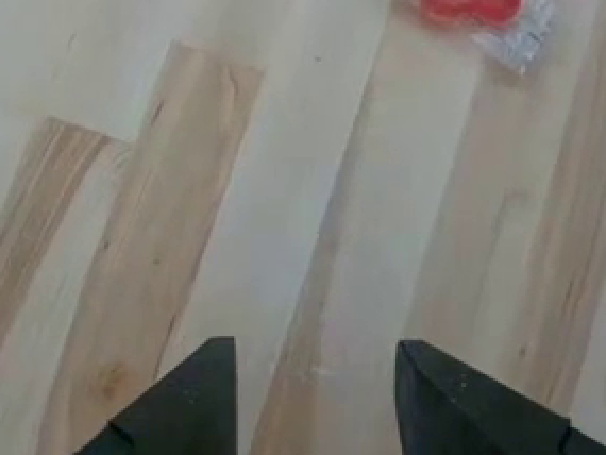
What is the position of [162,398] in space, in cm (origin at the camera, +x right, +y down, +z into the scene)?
(-1.7, 2.1, 8.1)

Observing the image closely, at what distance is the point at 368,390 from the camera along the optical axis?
0.944 feet

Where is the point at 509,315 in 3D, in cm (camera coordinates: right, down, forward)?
(8.7, 3.8, 29.8)

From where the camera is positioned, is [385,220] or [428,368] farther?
[385,220]

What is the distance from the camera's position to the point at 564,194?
30.8 centimetres

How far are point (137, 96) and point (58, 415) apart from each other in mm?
138

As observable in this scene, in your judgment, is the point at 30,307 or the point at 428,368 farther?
the point at 30,307

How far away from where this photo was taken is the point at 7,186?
28.4 centimetres

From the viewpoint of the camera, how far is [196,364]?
0.09m

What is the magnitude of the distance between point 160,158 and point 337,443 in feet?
0.46

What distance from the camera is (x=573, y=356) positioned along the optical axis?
29.8cm

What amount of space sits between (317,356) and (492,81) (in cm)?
14.3

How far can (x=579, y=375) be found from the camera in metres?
0.30

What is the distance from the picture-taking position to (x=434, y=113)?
30.8cm

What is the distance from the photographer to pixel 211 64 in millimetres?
301

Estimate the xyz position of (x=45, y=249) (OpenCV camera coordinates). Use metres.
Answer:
(-0.108, 0.009, 0.282)

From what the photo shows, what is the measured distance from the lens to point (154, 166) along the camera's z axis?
292 mm

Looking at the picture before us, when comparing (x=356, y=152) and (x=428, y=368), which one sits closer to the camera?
(x=428, y=368)

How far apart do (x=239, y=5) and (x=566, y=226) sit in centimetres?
17.3

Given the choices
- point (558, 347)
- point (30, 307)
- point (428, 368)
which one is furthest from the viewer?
point (558, 347)

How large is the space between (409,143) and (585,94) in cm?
8.3

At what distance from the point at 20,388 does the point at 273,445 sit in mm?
107

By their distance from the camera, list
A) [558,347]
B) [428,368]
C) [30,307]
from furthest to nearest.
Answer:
[558,347] → [30,307] → [428,368]
